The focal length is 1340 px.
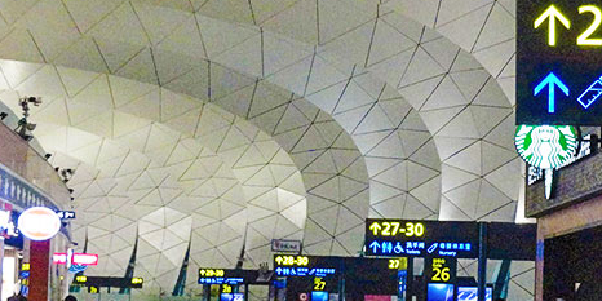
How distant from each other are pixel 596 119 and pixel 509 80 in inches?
1297

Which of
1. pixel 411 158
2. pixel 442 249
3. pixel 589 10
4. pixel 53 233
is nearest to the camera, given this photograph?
pixel 589 10

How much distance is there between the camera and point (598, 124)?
10134 millimetres

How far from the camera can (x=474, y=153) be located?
5113 centimetres

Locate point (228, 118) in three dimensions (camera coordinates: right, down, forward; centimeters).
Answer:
(-365, -162, 6772)

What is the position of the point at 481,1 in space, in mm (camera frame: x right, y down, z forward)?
(5330, -4402, 39417)

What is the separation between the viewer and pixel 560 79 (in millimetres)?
10197

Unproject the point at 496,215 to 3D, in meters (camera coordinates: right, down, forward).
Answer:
(7.70, 2.54, 52.24)

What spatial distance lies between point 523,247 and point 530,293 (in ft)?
52.0

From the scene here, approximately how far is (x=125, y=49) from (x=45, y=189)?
14108 mm

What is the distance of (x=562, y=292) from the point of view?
27982mm

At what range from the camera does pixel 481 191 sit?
171 feet

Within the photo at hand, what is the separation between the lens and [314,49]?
52.1 meters

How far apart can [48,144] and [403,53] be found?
33807mm

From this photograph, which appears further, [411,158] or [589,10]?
[411,158]

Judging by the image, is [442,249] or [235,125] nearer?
[442,249]

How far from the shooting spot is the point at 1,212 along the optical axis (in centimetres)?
3009

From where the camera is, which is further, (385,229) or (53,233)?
(385,229)

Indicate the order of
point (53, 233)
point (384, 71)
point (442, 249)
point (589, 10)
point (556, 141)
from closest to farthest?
point (589, 10) → point (556, 141) → point (53, 233) → point (442, 249) → point (384, 71)

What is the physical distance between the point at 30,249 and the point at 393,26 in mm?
14287

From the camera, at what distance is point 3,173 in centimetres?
3150

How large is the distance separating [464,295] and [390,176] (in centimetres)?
1675

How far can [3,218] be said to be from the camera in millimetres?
30262
